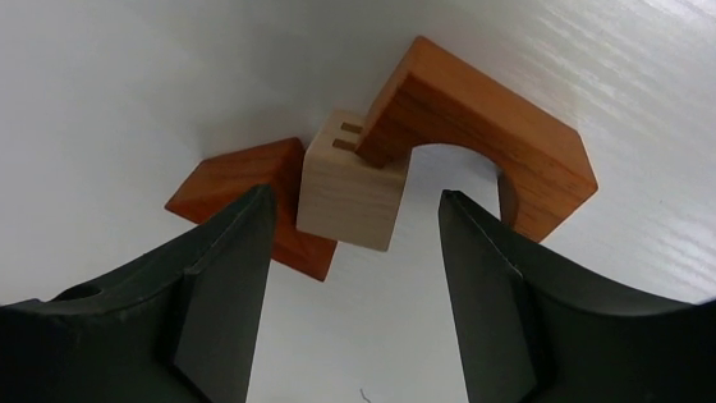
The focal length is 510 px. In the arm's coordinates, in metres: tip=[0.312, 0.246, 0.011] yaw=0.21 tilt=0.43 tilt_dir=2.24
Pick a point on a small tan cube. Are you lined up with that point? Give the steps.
Small tan cube: at (348, 197)
Where the gripper would land: (352, 199)
Error right in the picture: about -0.001 m
Error up in the picture: about 0.002 m
Picture right, in the arm's axes = (cos(yaw), sin(yaw)) = (cos(0.21), sin(0.21)) = (0.978, 0.208)
Picture up, in the arm's axes = (-sin(yaw), cos(yaw)) = (-0.208, 0.978)
Move = error right * picture right + error up * picture up = -0.001 * (0.978, 0.208) + 0.002 * (-0.208, 0.978) = (-0.001, 0.002) m
Target = tip + move = (0.312, 0.246) + (-0.001, 0.002) = (0.311, 0.248) m
Distance to move = sqrt((-0.001)^2 + 0.002^2) = 0.002 m
Lined up (within 0.02 m)? 0.002 < 0.02, so yes
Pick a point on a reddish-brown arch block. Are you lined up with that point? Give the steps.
Reddish-brown arch block: at (436, 100)
Where the gripper would land: (352, 199)
Error right in the picture: about 0.023 m
Error up in the picture: about 0.035 m
Picture right, in the arm's axes = (cos(yaw), sin(yaw)) = (cos(0.21), sin(0.21)) = (0.978, 0.208)
Picture up, in the arm's axes = (-sin(yaw), cos(yaw)) = (-0.208, 0.978)
Move = error right * picture right + error up * picture up = 0.023 * (0.978, 0.208) + 0.035 * (-0.208, 0.978) = (0.015, 0.039) m
Target = tip + move = (0.312, 0.246) + (0.015, 0.039) = (0.327, 0.285) m
Distance to move = sqrt(0.015^2 + 0.039^2) = 0.042 m
Lined up (within 0.02 m)? 0.042 >= 0.02, so no
